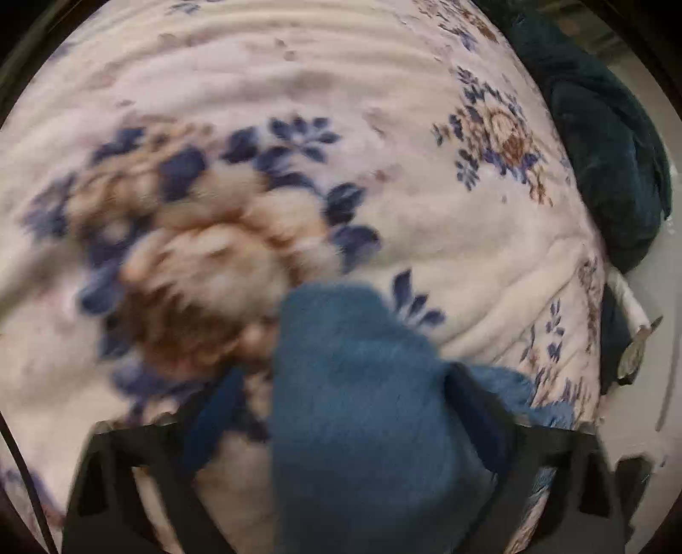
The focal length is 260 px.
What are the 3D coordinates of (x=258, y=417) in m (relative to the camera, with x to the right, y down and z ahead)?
(-0.037, 0.053, 0.095)

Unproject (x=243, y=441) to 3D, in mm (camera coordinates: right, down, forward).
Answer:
(-44, 65, 92)

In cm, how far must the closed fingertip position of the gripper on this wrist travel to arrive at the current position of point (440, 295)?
6.5

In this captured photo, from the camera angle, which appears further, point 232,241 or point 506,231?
point 506,231

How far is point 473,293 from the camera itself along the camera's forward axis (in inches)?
6.16

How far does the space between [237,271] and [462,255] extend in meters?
0.132

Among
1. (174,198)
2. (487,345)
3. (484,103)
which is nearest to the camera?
(174,198)

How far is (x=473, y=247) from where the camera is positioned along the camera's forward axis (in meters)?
0.161

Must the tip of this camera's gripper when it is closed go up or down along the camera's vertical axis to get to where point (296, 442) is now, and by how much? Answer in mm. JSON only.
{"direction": "down", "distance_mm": 27}

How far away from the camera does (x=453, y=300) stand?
0.148 metres

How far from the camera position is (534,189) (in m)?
0.220

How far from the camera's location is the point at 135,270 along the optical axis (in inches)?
3.17

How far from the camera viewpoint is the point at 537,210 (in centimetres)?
21.5

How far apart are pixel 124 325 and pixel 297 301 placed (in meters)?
0.077

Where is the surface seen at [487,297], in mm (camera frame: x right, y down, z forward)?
(99, 5, 163)

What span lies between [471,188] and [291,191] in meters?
0.134

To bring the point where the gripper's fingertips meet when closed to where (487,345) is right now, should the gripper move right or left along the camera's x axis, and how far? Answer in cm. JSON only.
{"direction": "right", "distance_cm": 9.8}

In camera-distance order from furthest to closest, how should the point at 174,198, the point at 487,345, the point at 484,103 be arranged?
the point at 484,103 > the point at 487,345 > the point at 174,198

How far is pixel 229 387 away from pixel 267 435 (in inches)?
1.04

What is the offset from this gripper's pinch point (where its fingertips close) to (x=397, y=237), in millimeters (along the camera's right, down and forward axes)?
(28, -63, 4)

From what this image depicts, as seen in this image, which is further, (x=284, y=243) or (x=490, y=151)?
(x=490, y=151)

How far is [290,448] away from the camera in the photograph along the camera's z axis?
0.091 metres

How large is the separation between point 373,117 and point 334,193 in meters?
0.064

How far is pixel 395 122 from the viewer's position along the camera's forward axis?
141 millimetres

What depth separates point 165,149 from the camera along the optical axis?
85 millimetres

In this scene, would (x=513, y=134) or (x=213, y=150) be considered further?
(x=513, y=134)

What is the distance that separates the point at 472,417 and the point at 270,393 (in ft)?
0.267
